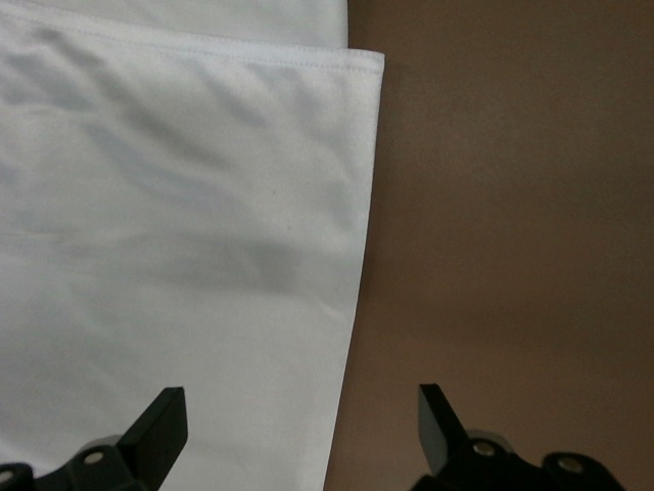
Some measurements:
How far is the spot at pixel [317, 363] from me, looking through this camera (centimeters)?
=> 27.7 cm
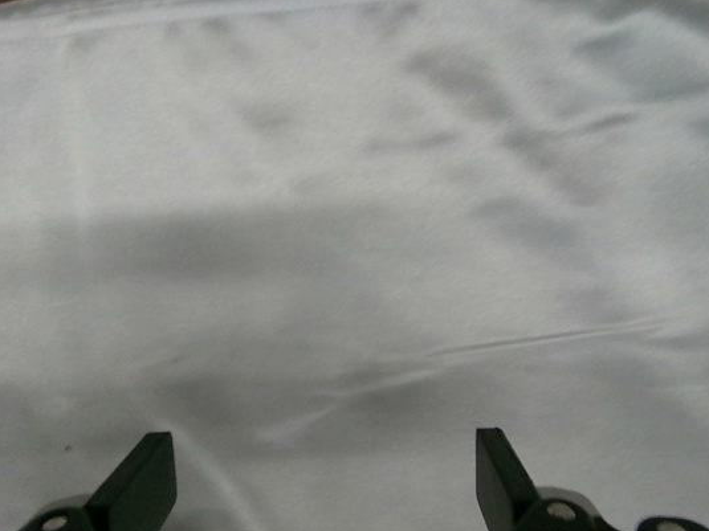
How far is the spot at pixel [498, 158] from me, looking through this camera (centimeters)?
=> 19.9 cm
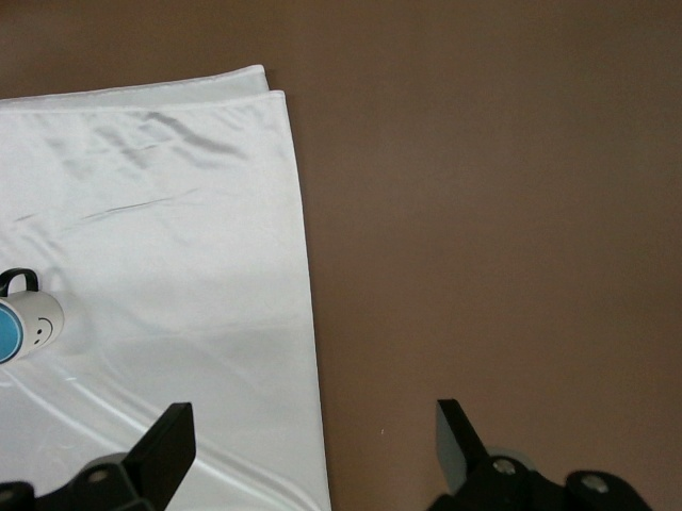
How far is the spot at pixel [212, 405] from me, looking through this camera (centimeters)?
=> 63.5 cm
